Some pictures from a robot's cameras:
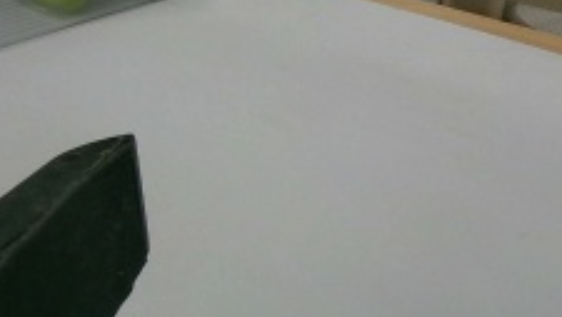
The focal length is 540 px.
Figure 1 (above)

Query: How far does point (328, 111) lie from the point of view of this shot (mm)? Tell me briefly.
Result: Point (328, 111) sits about 324 millimetres away.
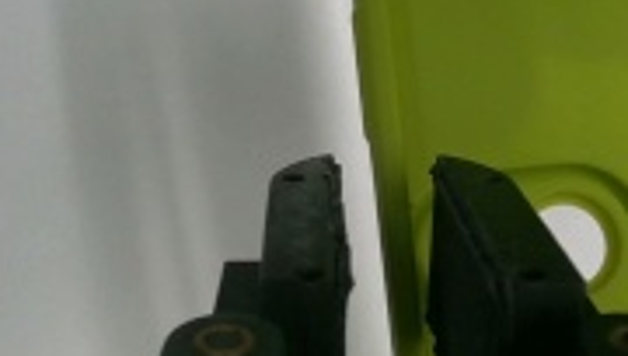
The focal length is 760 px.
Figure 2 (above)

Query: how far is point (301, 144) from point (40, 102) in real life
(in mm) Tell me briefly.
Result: I get 67 millimetres.
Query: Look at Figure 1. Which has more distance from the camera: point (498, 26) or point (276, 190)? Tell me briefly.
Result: Point (498, 26) is further.
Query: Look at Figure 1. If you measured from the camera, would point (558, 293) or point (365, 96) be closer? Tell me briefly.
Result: Point (558, 293), by the look of it.
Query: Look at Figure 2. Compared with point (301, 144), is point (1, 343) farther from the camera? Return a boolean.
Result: False
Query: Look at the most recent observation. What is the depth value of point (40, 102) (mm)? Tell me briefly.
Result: Its depth is about 170 millimetres.
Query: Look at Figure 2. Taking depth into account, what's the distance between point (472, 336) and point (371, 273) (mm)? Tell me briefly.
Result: Roughly 131 millimetres.
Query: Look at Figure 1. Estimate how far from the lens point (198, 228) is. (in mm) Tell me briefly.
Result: About 243 millimetres from the camera.
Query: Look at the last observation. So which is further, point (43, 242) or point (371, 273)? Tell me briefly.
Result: Point (371, 273), by depth.
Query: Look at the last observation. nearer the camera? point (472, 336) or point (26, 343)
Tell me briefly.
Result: Point (472, 336) is nearer the lens.
